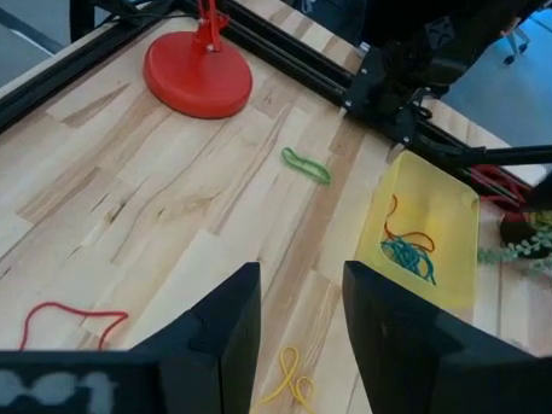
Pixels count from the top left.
- From this vantage point, how far off is the surface at x=412, y=171?
- 21.8 inches
- From where the camera is, is the surface at x=86, y=333 the more distant one compared to the surface at x=9, y=33?
- no
- How far away from the viewer does the surface at x=197, y=313 sit?
- 2.9 inches
- Depth-wise, which is further back, the surface at x=534, y=123 or the surface at x=74, y=149?
- the surface at x=534, y=123
- How far is the surface at x=369, y=71 from where the picture was taken?
- 26.1 inches
